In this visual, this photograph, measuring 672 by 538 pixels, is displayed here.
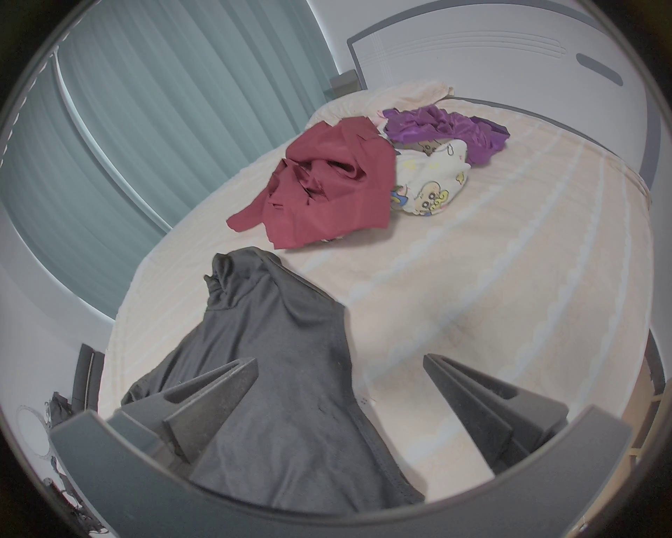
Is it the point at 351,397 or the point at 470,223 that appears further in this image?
the point at 470,223

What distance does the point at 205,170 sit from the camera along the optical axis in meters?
1.046

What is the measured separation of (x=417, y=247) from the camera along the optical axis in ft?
0.652

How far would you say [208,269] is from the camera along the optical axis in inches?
14.34

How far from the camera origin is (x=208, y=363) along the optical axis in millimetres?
204

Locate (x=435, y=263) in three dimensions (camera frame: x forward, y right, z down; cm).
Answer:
(18.0, 10.8, -0.6)

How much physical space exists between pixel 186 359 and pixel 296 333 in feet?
0.708

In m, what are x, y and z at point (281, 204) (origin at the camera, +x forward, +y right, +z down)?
(0.273, -0.086, -0.103)

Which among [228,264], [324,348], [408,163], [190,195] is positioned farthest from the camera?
[190,195]

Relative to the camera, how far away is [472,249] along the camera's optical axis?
17.1 centimetres

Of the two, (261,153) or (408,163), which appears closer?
(408,163)

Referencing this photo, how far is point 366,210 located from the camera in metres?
0.182

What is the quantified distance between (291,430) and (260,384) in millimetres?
59

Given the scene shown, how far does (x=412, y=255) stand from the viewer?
196 mm

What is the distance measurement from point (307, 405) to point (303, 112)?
1.633 meters

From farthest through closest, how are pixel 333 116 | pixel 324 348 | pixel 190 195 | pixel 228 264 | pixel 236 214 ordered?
1. pixel 190 195
2. pixel 333 116
3. pixel 236 214
4. pixel 228 264
5. pixel 324 348

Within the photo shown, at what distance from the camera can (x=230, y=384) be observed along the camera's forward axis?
0.204 feet

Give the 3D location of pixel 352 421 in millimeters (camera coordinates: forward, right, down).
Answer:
(124, 15, 126)

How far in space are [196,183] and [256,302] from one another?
143.3 centimetres

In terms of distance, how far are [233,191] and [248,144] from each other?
73.6 centimetres

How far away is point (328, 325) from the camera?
7.00 inches

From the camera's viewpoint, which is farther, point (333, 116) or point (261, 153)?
point (261, 153)

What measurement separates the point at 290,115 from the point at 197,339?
1.512 m
